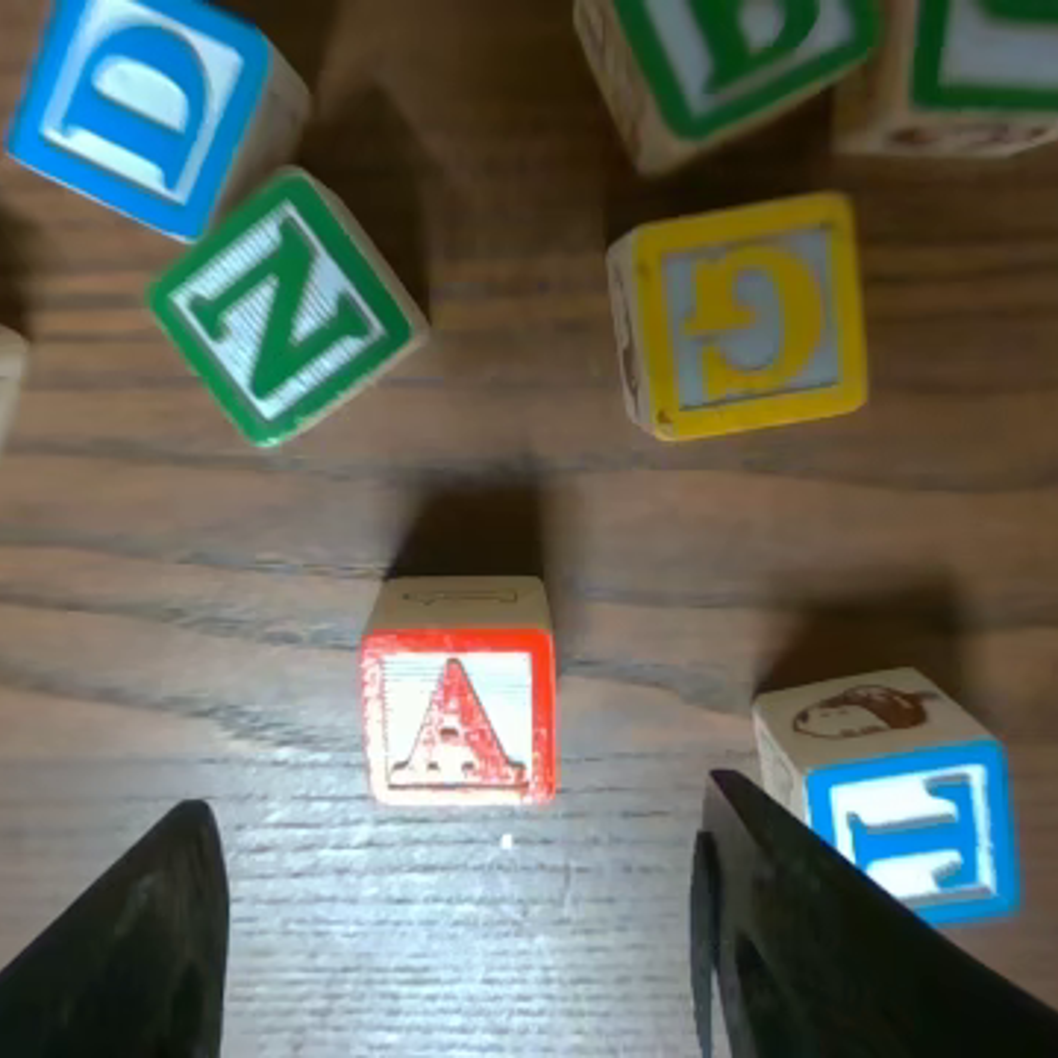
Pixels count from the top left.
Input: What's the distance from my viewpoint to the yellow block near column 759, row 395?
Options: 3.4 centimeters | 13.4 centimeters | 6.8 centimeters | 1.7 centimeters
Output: 13.4 centimeters
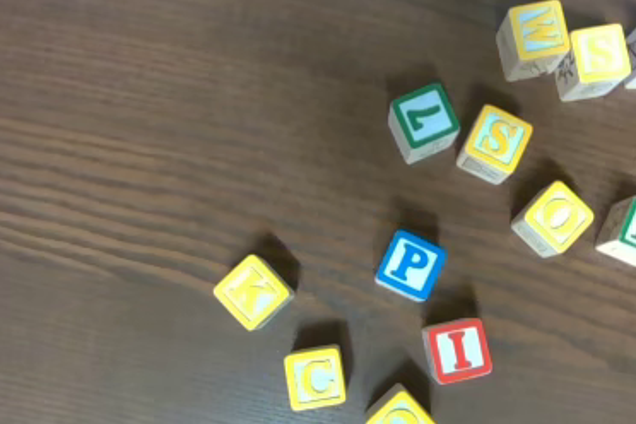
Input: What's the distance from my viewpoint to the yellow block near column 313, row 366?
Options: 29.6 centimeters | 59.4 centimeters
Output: 29.6 centimeters
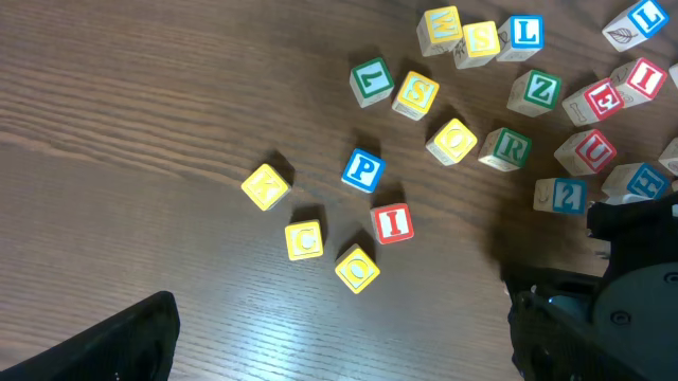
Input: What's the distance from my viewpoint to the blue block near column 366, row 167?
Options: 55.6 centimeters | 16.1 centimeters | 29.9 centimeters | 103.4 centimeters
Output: 29.9 centimeters
